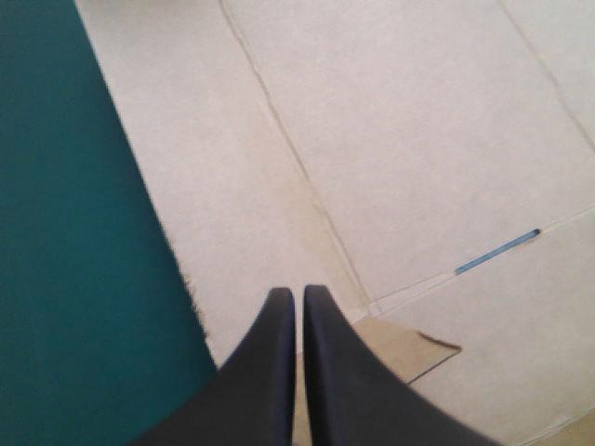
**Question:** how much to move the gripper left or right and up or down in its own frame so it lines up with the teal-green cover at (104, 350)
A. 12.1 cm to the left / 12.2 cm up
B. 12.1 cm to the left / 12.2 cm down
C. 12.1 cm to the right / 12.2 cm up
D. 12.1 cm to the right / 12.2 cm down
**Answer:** B

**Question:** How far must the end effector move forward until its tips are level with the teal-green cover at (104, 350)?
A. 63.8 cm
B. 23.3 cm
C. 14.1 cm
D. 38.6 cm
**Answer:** C

